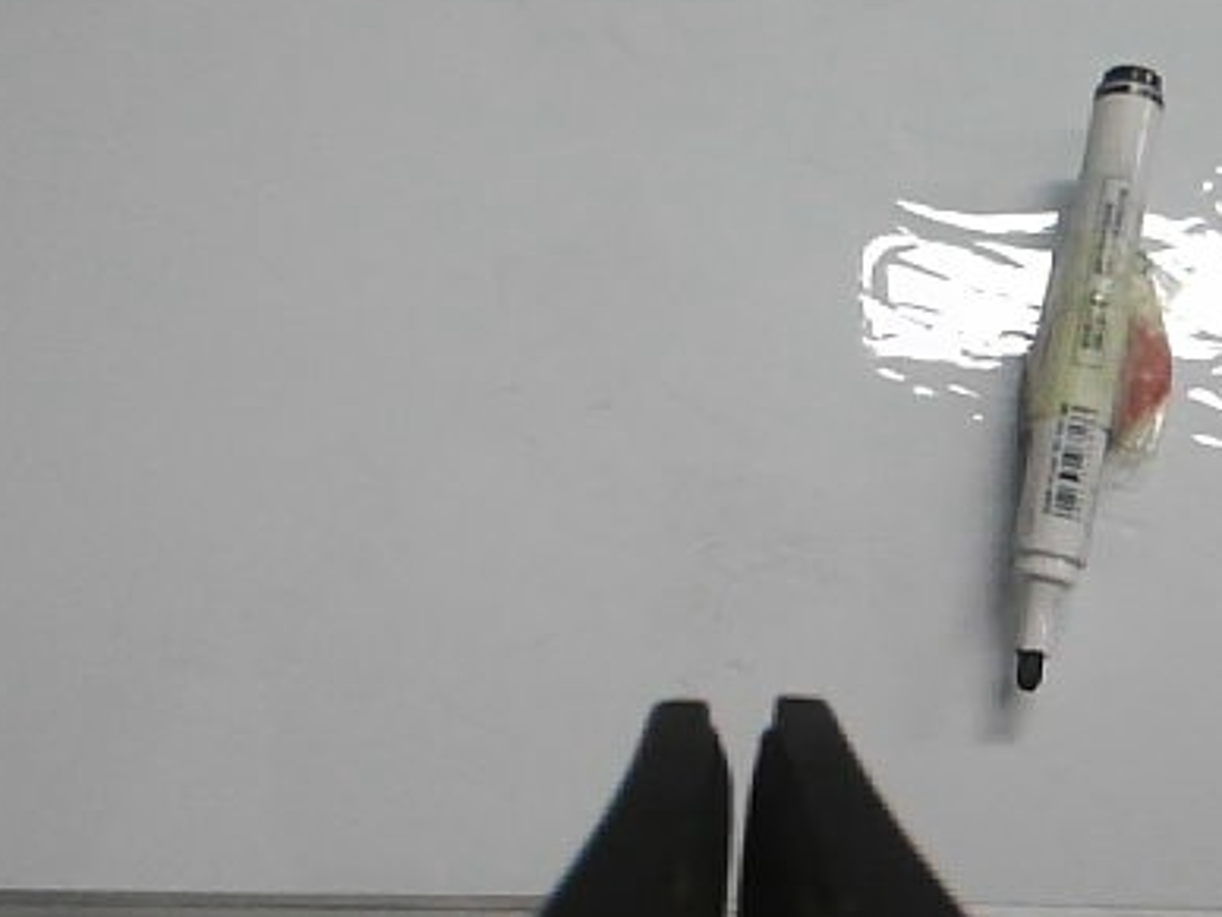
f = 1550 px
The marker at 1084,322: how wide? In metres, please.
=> 0.019 metres
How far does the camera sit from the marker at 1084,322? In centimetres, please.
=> 32.7 centimetres
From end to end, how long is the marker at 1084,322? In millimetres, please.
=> 139 millimetres
